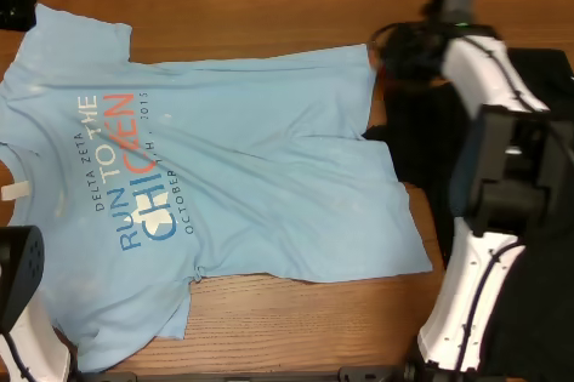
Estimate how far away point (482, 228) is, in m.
0.59
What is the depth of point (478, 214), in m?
0.58
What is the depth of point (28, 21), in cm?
44.9
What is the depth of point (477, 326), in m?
0.65
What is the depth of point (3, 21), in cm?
45.4
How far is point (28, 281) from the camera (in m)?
0.50
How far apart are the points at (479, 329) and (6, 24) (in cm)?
60.4
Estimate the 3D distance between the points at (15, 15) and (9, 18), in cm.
0.7
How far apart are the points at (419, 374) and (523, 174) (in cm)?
28.2
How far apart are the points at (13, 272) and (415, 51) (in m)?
0.68
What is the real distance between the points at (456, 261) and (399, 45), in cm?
40.8
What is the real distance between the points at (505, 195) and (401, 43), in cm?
40.4
